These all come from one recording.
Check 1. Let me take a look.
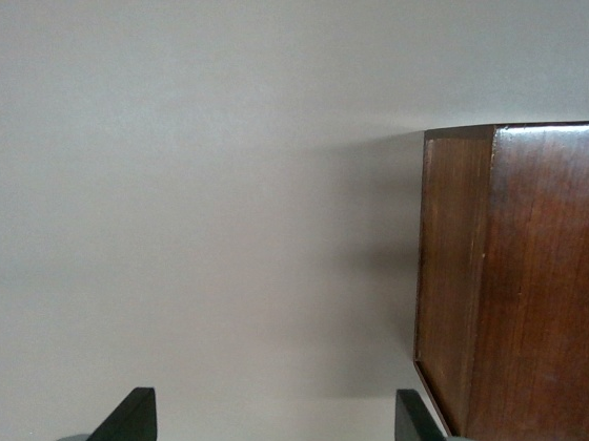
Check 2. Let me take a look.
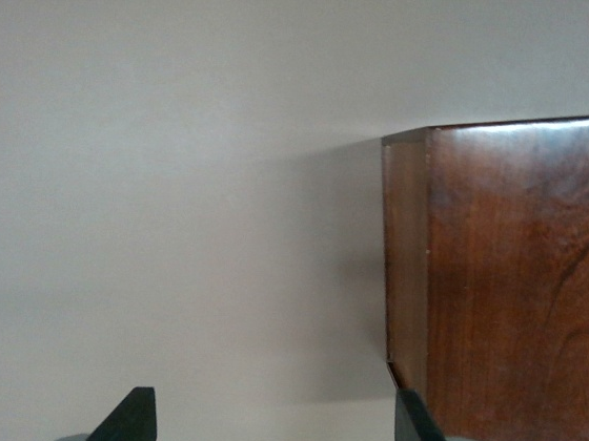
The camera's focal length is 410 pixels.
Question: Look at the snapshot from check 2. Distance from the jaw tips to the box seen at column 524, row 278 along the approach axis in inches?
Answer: approx. 8.9 inches

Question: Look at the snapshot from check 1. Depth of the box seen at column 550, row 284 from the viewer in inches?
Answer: approx. 14.7 inches

